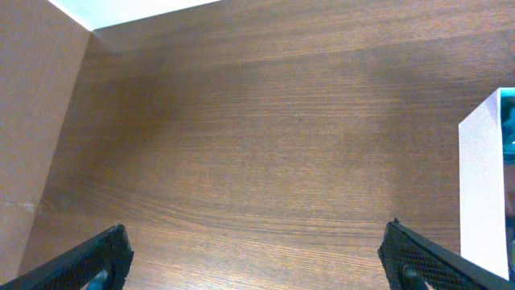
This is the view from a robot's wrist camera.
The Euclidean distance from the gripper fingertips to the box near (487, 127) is 10.0 inches.
